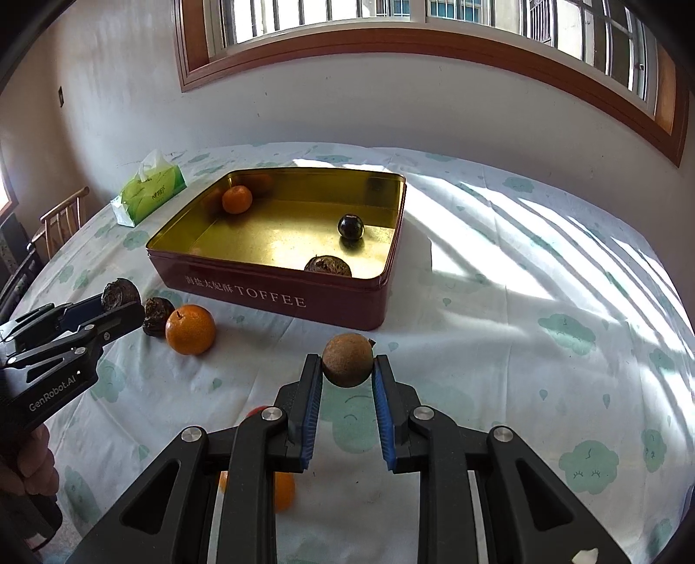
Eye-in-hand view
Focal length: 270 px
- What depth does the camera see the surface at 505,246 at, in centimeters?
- 26.3 centimeters
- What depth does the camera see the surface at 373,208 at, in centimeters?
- 31.3 centimeters
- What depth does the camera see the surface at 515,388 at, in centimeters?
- 15.6 centimeters
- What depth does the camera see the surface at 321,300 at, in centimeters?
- 18.5 centimeters
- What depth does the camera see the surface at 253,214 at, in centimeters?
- 32.0 centimeters
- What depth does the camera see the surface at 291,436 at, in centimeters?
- 7.0 centimeters
